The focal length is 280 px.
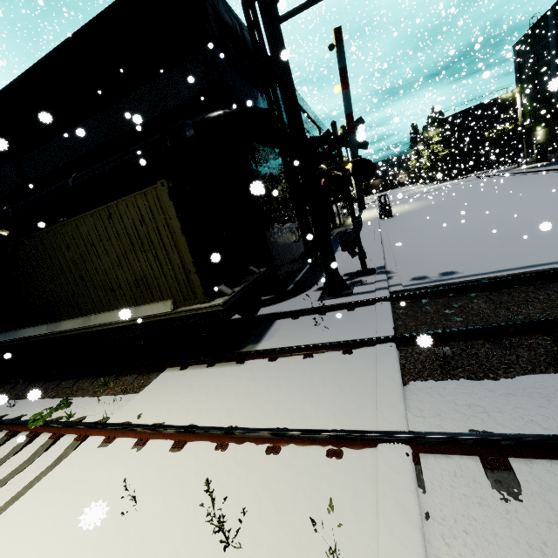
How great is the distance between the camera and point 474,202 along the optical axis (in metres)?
20.8

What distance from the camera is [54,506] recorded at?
12.3 feet

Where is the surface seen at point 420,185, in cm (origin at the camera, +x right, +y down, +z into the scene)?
(3796, -2511, 7475)

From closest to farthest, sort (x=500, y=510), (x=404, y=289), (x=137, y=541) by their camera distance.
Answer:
1. (x=500, y=510)
2. (x=137, y=541)
3. (x=404, y=289)

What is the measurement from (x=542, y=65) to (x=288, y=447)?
47911mm

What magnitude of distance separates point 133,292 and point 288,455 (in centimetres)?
522

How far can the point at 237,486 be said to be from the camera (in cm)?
325

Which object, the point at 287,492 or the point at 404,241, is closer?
the point at 287,492

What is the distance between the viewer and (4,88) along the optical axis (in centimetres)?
1163

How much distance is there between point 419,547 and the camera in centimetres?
225

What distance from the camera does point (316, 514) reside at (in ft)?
8.91

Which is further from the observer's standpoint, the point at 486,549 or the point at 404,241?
the point at 404,241

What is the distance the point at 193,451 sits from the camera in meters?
4.00

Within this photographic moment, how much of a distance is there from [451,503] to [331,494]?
1094mm

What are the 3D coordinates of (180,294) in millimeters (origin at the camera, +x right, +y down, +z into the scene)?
(-2206, 343, 6273)

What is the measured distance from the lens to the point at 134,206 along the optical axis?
19.5 ft

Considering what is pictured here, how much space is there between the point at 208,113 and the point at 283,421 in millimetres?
8542

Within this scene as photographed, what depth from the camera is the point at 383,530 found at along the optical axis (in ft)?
7.96

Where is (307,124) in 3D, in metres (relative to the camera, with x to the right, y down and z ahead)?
(2.36, -12.89, 23.23)

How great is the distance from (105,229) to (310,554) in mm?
6789

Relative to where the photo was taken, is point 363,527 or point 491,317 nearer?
point 363,527

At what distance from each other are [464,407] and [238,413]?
10.5ft

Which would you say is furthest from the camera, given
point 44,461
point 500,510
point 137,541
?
point 44,461
